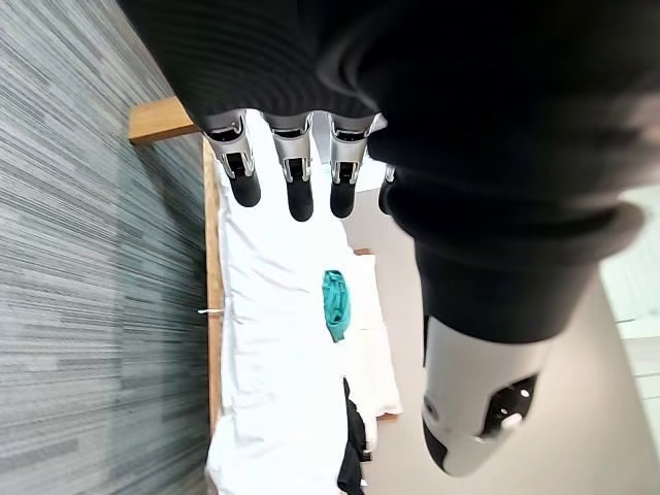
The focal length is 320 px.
Give an estimate of the distance between pixel [350, 98] and pixel [129, 167].
[A] 352 millimeters
[B] 1123 millimeters
[C] 518 millimeters
[D] 763 millimeters
B
the depth at pixel [336, 163]?
[A] 162 millimeters
[B] 341 millimeters
A
What's nearer the camera in this picture, pixel [245, 424] or pixel [129, 167]?
[A] pixel [129, 167]
[B] pixel [245, 424]
B
Given pixel [350, 98] and pixel [221, 159], return the one closer to the camera.
[A] pixel [350, 98]
[B] pixel [221, 159]
A
So how far away from us is pixel [325, 276] in this picture?
[A] 588 millimeters
[B] 854 millimeters
B
From the camera, how far is pixel [321, 462]?
[A] 1388 millimeters
[B] 697 millimeters
[C] 5502 millimeters
[D] 2764 millimeters
B
Say how far pixel [321, 462] is from pixel [336, 163].
[A] 445 millimeters
[B] 716 millimeters
B
